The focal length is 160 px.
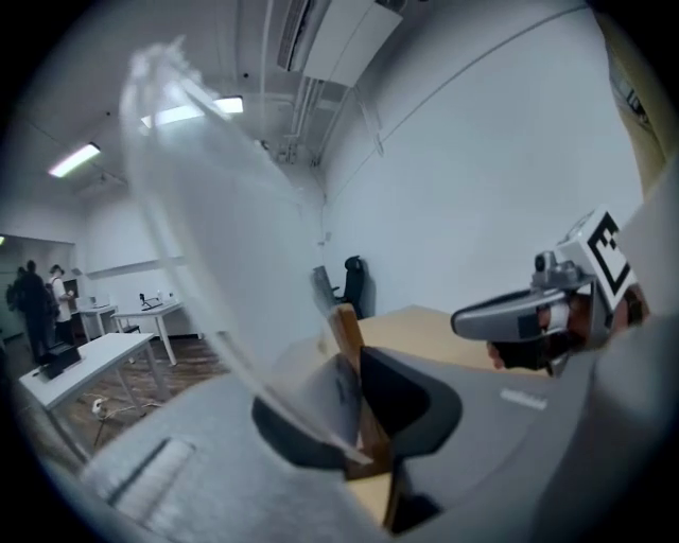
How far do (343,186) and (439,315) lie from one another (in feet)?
6.103

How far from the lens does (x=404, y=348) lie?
1.947 feet

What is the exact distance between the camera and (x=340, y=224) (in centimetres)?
221.0

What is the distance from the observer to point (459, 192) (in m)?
0.691

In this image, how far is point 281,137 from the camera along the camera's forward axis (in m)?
1.858

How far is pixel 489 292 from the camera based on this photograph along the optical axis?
0.614 m

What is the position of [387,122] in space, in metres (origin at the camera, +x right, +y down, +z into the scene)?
(0.337, -1.219, 1.026)

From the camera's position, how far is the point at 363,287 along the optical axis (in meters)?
1.815

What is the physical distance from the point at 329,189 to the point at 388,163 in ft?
4.917

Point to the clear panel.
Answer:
(203, 234)

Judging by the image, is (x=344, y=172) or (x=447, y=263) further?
(x=344, y=172)

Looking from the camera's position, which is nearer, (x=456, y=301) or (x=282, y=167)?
(x=456, y=301)

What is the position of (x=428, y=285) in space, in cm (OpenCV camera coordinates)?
(53.3, 10.6, 98.7)

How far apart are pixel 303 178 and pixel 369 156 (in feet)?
5.331

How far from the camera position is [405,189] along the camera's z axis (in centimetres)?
104.9

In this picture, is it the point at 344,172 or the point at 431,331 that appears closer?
the point at 431,331

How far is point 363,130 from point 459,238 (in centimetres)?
148.0

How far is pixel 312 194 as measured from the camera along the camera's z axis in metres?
2.621
